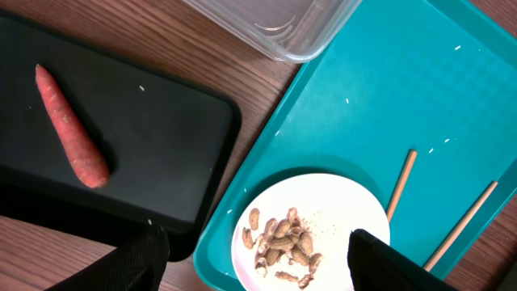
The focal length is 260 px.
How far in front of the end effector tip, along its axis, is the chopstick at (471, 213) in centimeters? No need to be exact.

19 cm

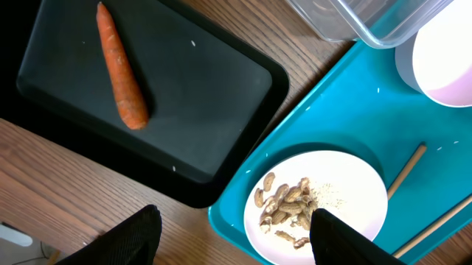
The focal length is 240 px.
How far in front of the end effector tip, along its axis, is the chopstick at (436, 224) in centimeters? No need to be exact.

18 cm

